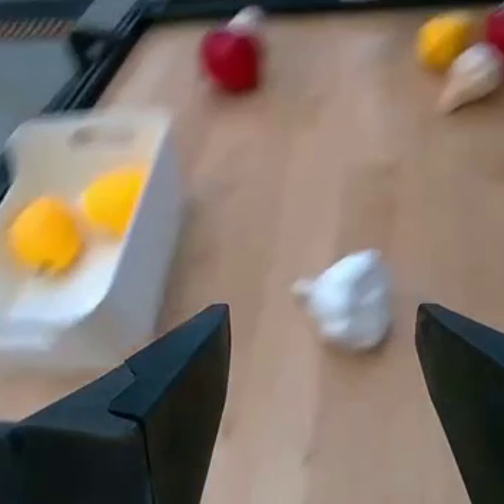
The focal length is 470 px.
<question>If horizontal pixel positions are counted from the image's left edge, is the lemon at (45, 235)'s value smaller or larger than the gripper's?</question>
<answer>smaller</answer>
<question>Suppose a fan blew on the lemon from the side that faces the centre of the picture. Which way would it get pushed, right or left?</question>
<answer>left</answer>
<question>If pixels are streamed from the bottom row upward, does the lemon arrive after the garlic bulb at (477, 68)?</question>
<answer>no</answer>
